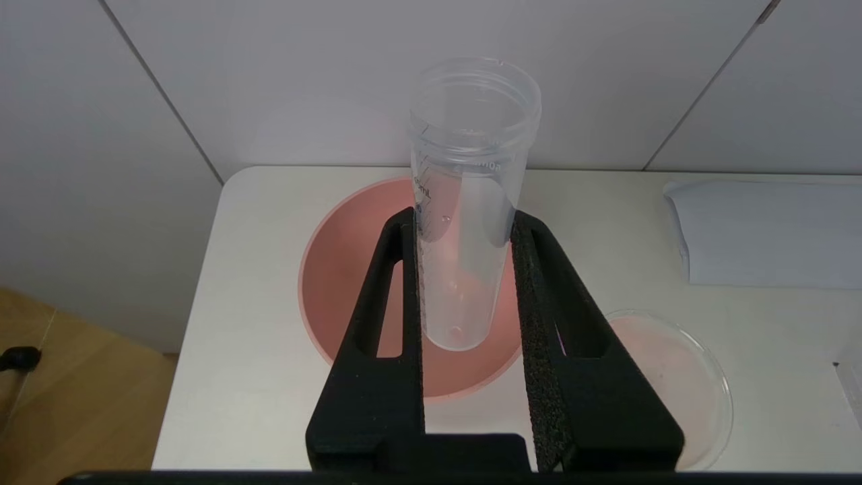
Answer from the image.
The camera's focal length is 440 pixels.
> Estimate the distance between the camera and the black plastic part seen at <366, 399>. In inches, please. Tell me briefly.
Close to 2.8 inches.
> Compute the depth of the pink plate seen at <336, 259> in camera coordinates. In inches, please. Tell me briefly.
Roughly 12.0 inches from the viewpoint.
